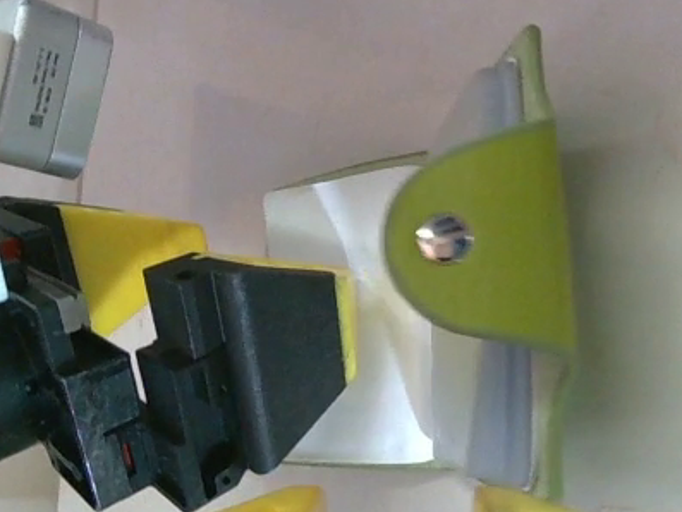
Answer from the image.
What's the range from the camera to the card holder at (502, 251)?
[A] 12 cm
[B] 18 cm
A
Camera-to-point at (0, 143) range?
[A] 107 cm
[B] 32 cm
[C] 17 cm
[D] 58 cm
C
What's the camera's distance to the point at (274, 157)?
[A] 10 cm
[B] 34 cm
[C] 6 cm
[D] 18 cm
B
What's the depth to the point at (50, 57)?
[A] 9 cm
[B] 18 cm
B
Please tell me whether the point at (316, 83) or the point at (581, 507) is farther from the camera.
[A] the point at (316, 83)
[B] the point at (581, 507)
A
